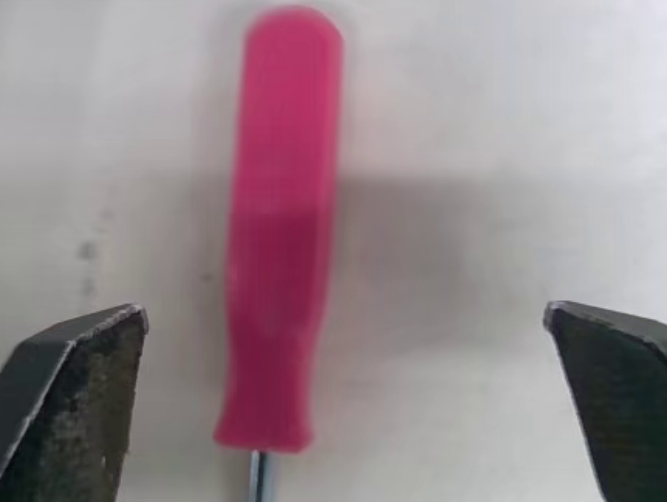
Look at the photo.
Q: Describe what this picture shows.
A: A screwdriver with a pink handle and a metal shaft lies on a pale surface, with two dark gripper jaws at the left and right edges.
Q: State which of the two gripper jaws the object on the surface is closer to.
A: It is closer to the left jaw.
Q: How far back from the lens is pixel [401, 197]?
A: 13.9 cm
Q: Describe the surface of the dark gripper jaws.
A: The dark jaws look scuffed and worn, with lighter bare edges.
Q: Measure the straight-line distance from pixel [460, 312] to the screwdriver at [279, 304].
A: 4.0 cm
